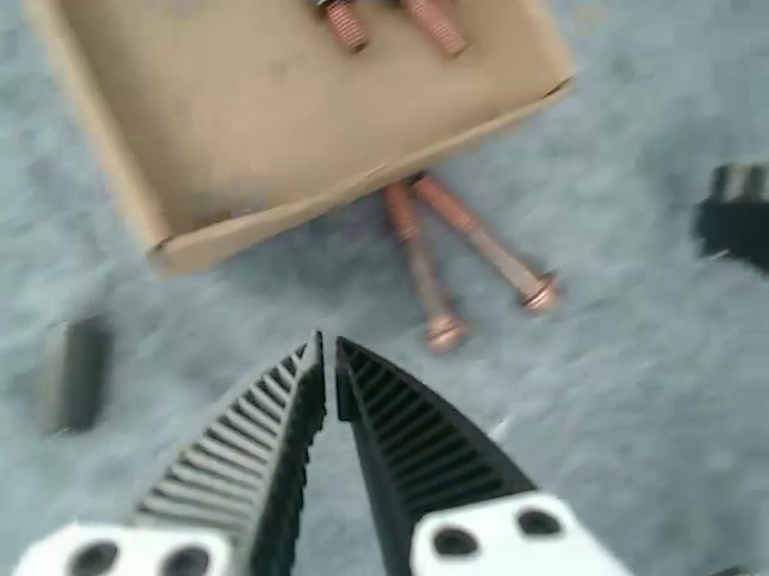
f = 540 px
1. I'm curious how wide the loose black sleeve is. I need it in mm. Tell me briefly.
Somewhere near 19 mm.
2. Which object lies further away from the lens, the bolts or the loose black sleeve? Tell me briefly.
the bolts
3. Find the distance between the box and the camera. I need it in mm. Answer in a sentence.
The camera is 198 mm from the box.
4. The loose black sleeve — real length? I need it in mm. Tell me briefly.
Approximately 35 mm.
